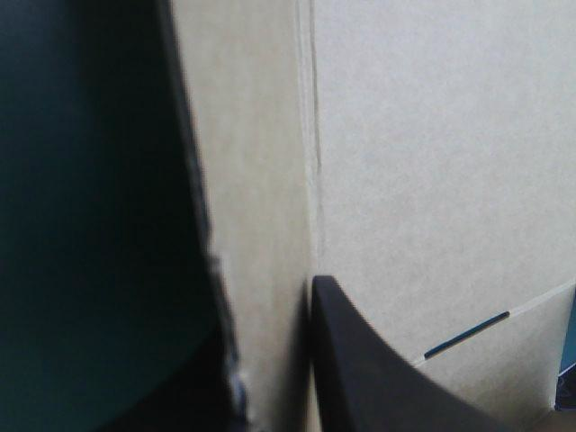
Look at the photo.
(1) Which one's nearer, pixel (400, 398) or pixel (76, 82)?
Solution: pixel (400, 398)
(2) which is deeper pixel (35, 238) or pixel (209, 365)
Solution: pixel (35, 238)
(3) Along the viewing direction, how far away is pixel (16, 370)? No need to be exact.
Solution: roughly 13 cm
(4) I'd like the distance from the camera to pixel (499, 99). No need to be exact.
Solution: roughly 19 cm
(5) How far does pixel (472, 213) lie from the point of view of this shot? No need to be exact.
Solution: roughly 21 cm
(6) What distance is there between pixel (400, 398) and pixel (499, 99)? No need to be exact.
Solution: roughly 16 cm
